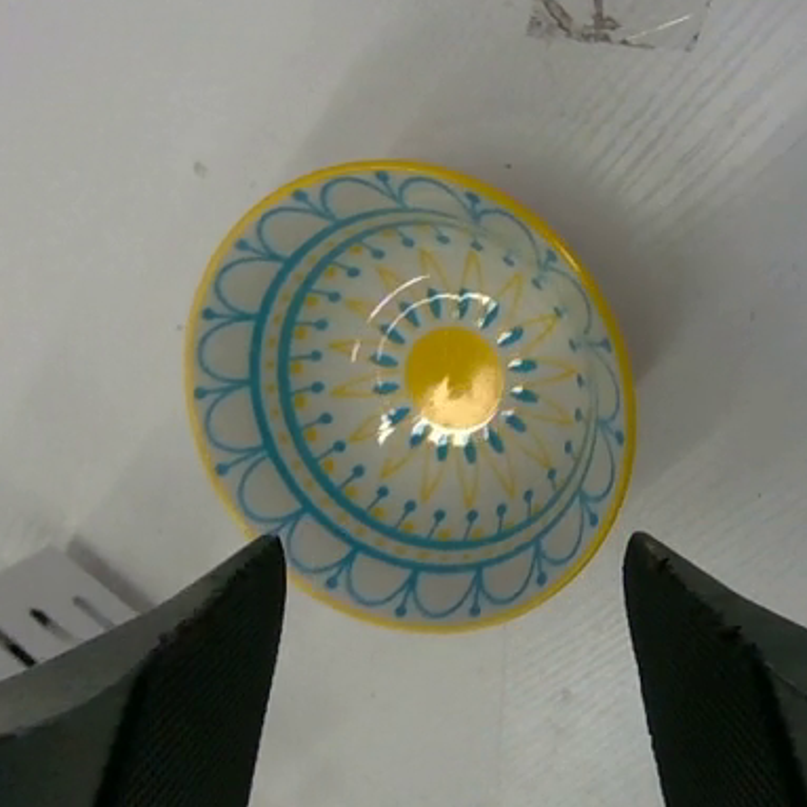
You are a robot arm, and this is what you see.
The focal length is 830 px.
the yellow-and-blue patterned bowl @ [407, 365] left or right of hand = Left.
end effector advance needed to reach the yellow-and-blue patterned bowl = 89 millimetres.
